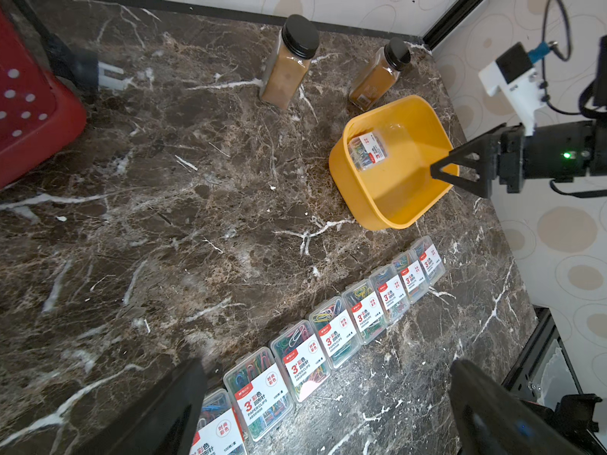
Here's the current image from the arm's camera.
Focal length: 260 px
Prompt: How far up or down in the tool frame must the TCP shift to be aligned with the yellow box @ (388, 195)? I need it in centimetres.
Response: 7 centimetres down

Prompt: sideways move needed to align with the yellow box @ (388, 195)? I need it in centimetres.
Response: 11 centimetres right

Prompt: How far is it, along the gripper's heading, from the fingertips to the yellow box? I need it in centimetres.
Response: Approx. 36 centimetres

